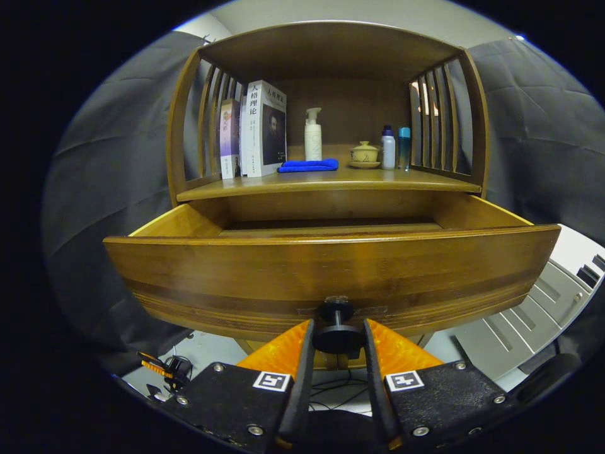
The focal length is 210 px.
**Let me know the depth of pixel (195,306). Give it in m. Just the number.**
0.172

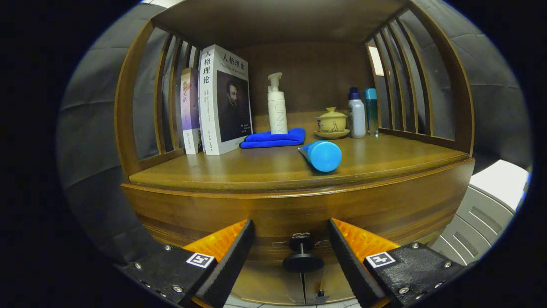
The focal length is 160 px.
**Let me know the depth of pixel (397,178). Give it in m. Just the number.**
0.130

